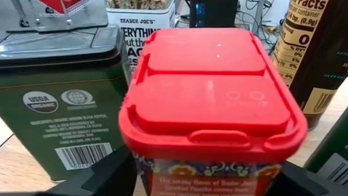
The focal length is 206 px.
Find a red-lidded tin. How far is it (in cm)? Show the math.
Pixel: (206, 108)
Edges: (119, 128), (307, 128)
Size in the image = 307 - 119 = 188 px
Actual size: about 4.6 cm
Depth = focal length * actual size / size in the image = 206 * 4.6 / 188 = 5.0 cm
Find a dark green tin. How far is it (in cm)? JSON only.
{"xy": [51, 101], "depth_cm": 8.8}
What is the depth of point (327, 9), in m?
0.101
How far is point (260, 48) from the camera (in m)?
0.072
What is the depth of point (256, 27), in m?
2.303
